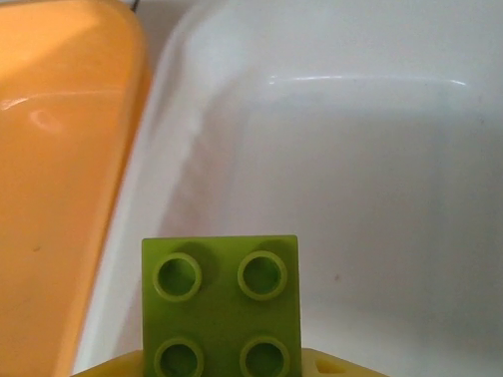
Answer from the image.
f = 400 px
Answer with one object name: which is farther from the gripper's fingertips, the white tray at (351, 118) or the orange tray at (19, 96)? the orange tray
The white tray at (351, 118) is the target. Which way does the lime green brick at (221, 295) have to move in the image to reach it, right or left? right
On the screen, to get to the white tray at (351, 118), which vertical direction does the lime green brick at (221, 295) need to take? up
